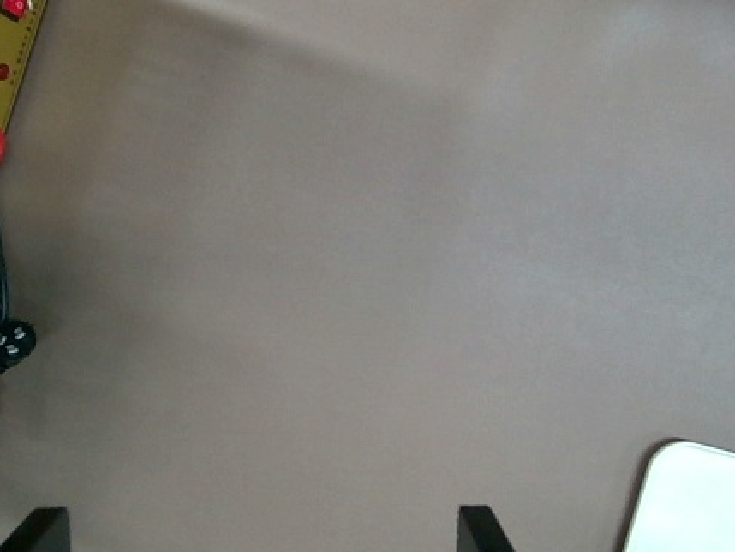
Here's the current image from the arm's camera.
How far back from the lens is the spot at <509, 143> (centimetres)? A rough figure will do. 58 cm
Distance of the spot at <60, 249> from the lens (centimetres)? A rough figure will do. 56 cm
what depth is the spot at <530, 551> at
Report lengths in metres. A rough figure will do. 0.63 m
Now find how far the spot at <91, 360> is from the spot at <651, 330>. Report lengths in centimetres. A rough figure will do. 50 cm
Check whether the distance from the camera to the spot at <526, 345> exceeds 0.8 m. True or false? false
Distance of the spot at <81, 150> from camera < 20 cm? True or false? false
